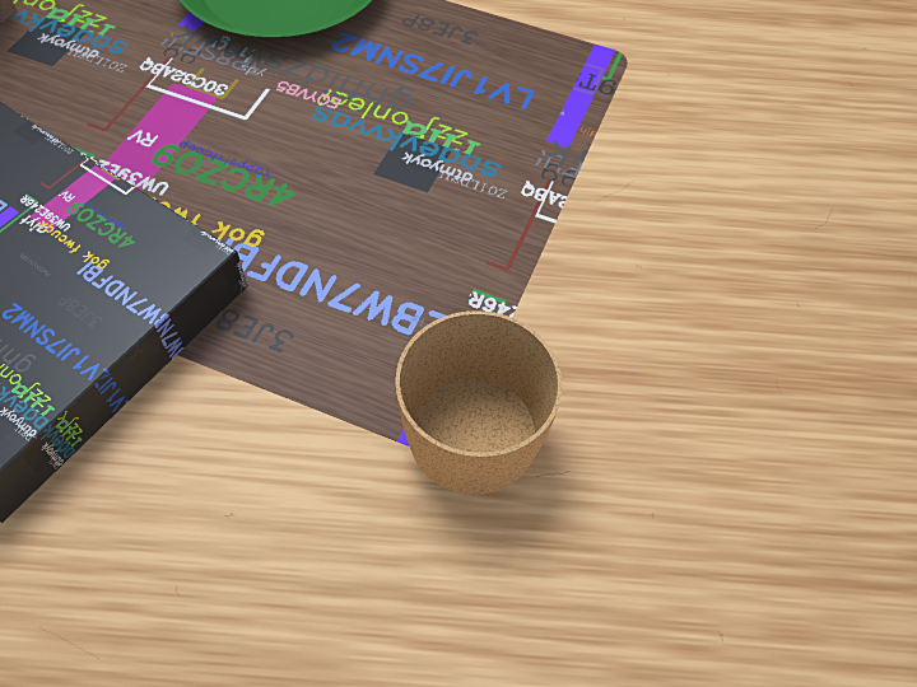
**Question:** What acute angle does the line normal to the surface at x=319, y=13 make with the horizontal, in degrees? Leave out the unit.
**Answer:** 90

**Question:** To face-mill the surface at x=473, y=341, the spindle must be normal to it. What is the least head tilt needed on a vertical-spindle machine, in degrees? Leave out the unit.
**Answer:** 85

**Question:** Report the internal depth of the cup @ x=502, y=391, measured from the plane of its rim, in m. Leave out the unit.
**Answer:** 0.048

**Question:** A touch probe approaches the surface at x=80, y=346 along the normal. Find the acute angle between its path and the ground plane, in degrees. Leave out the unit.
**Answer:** 90

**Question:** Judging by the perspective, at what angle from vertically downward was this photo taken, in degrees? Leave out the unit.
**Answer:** 32

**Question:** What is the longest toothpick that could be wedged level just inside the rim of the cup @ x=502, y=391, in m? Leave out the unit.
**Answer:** 0.063

